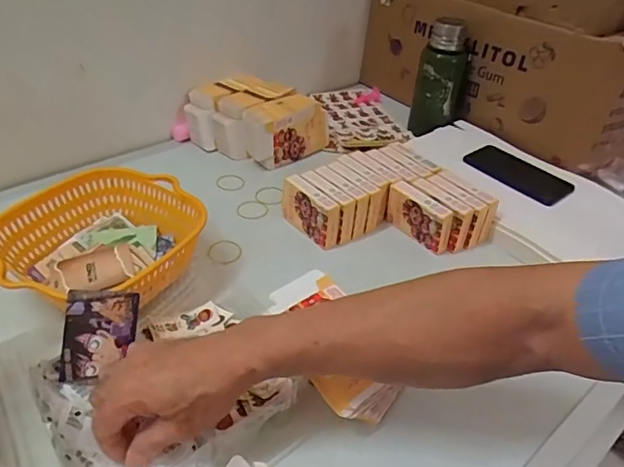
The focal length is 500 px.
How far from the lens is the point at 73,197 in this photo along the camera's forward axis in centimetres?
63.9

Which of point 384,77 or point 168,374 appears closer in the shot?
point 168,374

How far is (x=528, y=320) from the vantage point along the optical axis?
0.339 m

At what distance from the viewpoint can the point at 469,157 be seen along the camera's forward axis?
0.856 m

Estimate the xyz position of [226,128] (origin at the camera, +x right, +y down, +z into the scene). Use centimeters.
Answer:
(-14.2, -17.5, 83.0)

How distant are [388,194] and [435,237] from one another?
0.089 metres

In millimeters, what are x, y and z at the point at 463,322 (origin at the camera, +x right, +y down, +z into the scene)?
(107, 63, 353)

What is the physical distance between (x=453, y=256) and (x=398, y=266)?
76 millimetres

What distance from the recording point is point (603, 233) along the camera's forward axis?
70.6 centimetres

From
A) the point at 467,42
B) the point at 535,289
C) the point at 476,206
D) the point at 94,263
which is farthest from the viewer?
the point at 467,42

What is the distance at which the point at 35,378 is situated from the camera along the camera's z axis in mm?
424

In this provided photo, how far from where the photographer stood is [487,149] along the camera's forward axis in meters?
0.872

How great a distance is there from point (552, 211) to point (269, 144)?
45.0 centimetres

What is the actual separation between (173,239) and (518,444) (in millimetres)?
447

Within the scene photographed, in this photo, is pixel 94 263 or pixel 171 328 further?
pixel 94 263

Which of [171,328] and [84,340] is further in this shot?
[171,328]

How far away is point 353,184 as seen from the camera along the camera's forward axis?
689 mm

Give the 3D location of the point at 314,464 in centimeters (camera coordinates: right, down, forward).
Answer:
(0.2, 19.7, 42.5)

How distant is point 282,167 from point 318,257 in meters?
0.218

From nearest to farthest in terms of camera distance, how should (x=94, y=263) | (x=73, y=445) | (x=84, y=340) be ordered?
(x=73, y=445) → (x=84, y=340) → (x=94, y=263)

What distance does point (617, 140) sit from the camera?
93.7 cm

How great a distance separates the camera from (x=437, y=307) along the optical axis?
0.363 m

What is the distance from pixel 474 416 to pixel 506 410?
0.106 ft
